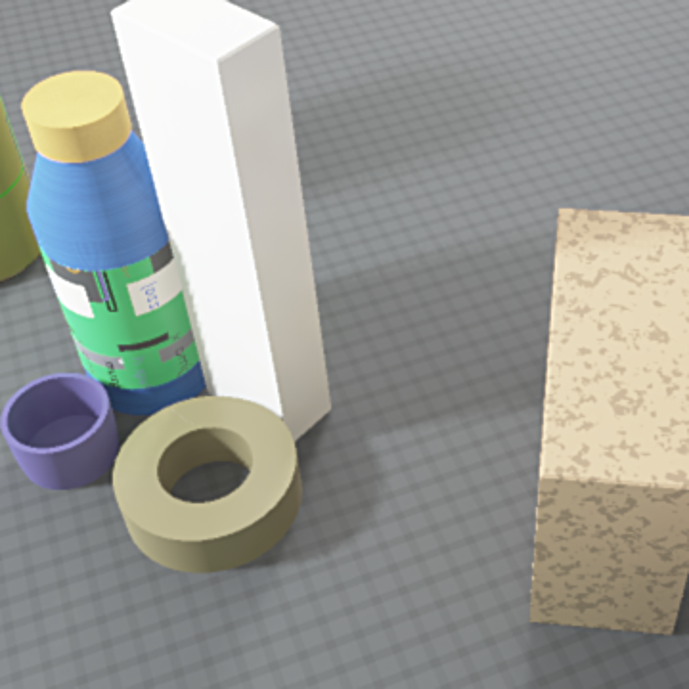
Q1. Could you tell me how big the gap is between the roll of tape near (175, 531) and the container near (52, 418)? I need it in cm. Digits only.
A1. 1.0

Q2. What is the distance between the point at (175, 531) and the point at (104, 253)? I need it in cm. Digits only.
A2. 9.2

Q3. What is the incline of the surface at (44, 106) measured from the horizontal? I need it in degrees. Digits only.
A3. 0

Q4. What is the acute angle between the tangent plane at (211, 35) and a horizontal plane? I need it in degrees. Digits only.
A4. 0

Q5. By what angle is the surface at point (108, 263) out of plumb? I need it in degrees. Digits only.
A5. 1

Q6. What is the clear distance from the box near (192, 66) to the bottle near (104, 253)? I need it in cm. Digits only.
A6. 0.3

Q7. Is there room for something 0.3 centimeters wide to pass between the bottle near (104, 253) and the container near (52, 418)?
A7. yep

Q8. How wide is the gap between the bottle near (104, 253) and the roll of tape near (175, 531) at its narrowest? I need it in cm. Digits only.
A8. 1.5

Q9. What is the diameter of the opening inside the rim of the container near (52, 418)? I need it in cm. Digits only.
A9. 3.2

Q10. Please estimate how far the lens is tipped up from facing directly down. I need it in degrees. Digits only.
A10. 44

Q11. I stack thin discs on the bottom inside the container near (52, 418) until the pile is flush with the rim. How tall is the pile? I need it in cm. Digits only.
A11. 2.0

